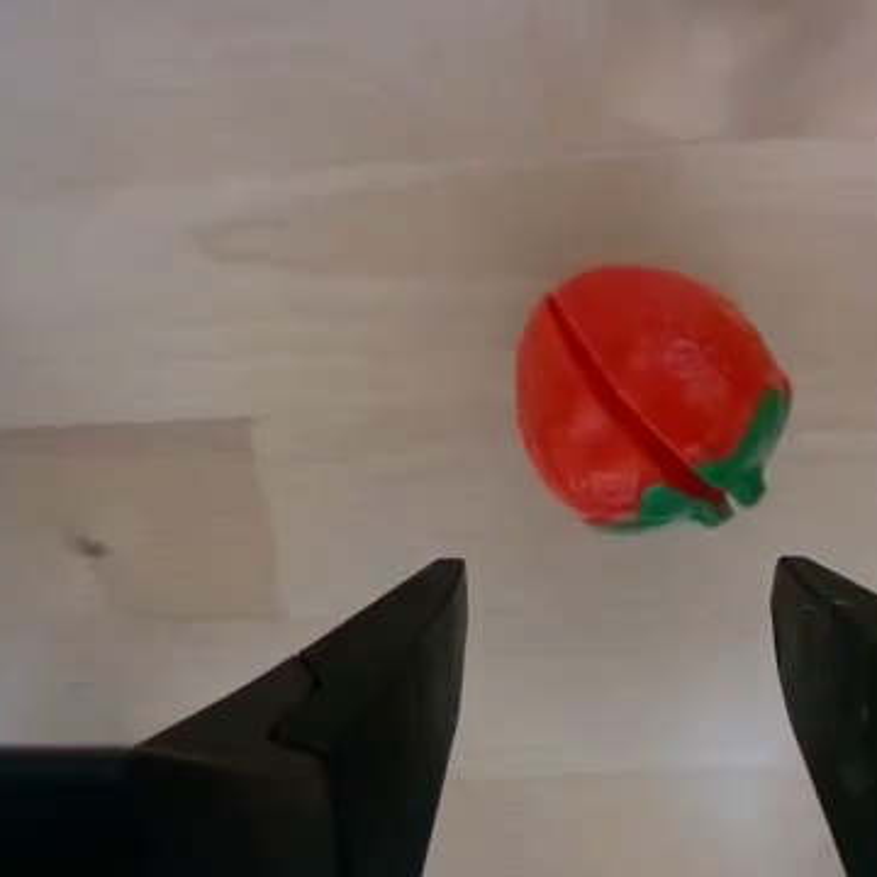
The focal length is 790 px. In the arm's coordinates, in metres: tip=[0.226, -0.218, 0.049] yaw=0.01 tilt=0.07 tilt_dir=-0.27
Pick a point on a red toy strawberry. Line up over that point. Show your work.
Red toy strawberry: at (646, 400)
Spot straight below the gripper: (590, 535)
Gap right in the picture: about 0.008 m
Gap up in the picture: about 0.022 m
Picture right, in the arm's axes = (cos(yaw), sin(yaw)) = (cos(0.01), sin(0.01)) = (1.000, 0.010)
Picture up, in the arm's axes = (-sin(yaw), cos(yaw)) = (-0.010, 1.000)
Move = gap right * picture right + gap up * picture up = 0.008 * (1.000, 0.010) + 0.022 * (-0.010, 1.000) = (0.008, 0.022) m
Goal = tip + move = (0.226, -0.218) + (0.008, 0.022) = (0.234, -0.196) m
Length of the move = sqrt(0.008^2 + 0.022^2) = 0.023 m
Already lined up (within 0.02 m)? 0.023 >= 0.02, so no
